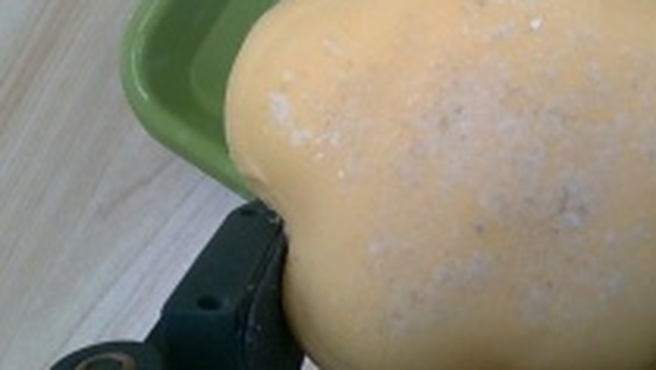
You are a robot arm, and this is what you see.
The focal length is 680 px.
(1) What's the distance from my viewpoint to the orange flower-shaped soap at pixel <506, 142> in mm? Number only.
Solution: 73
(2) What's the distance from my viewpoint to the surface at <582, 296> in mm? Number only.
Solution: 73
(3) What's the distance from my viewpoint to the surface at <353, 14> in mm? Number only.
Solution: 81
(4) What's the distance from my viewpoint to the surface at <569, 54> in mm? Number only.
Solution: 72
(5) What's the distance from my viewpoint to the surface at <597, 29> in mm? Number only.
Solution: 72
(6) What's the distance from my viewpoint to the surface at <4, 280> in mm? Number only.
Solution: 217
